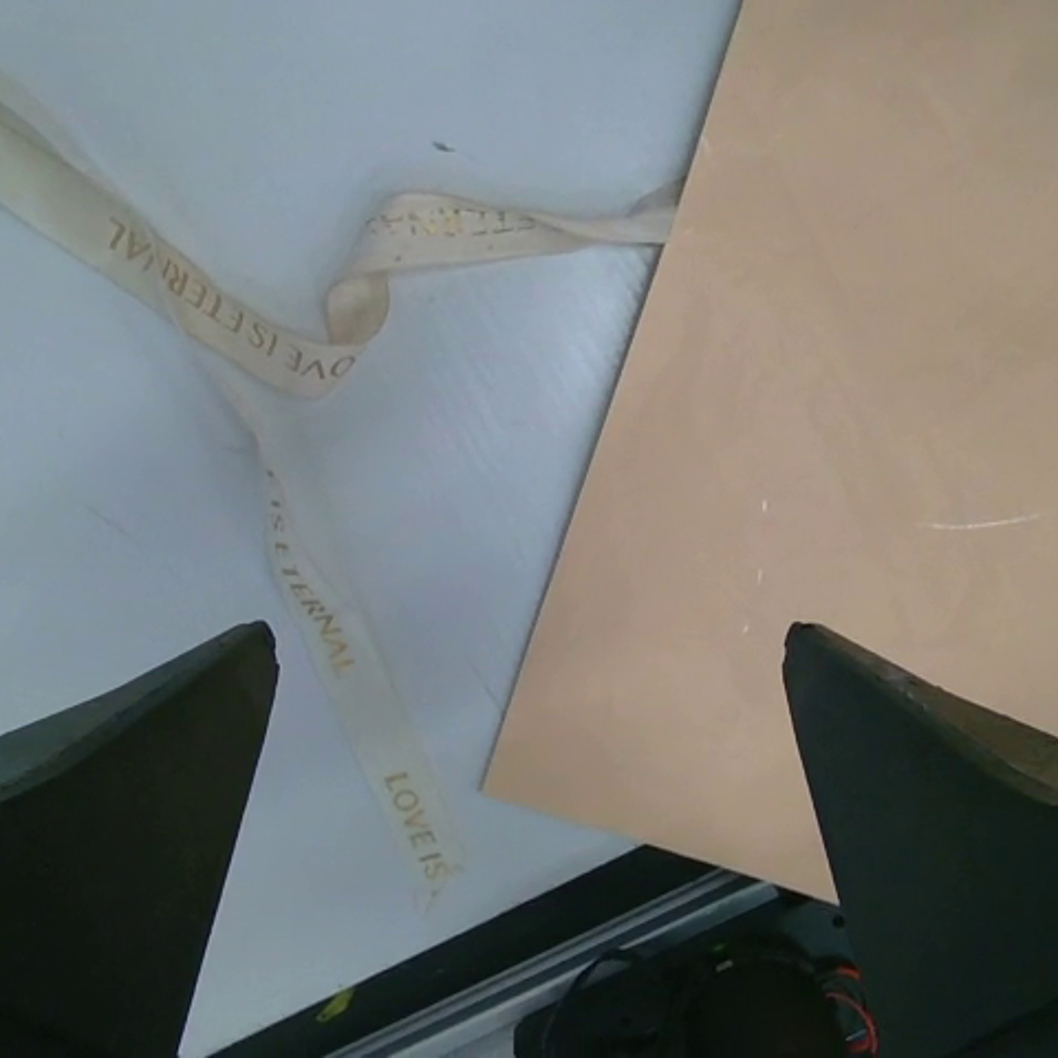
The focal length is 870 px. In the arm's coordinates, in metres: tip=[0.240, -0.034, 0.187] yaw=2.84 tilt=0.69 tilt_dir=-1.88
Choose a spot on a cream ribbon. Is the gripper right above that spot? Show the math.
Cream ribbon: at (5, 142)
Spot straight below the gripper: (534, 495)
Offset right in the image: about -0.175 m
Offset up in the image: about 0.121 m
Image right, in the arm's axes = (cos(yaw), sin(yaw)) = (cos(2.84), sin(2.84)) = (-0.955, 0.297)
Image up, in the arm's axes = (-sin(yaw), cos(yaw)) = (-0.297, -0.955)
Move = offset right * image right + offset up * image up = -0.175 * (-0.955, 0.297) + 0.121 * (-0.297, -0.955) = (0.131, -0.168) m
Target = tip + move = (0.240, -0.034) + (0.131, -0.168) = (0.371, -0.202) m
Length of the move = sqrt(0.131^2 + (-0.168)^2) = 0.213 m
Lined up (within 0.02 m)? 0.213 >= 0.02, so no
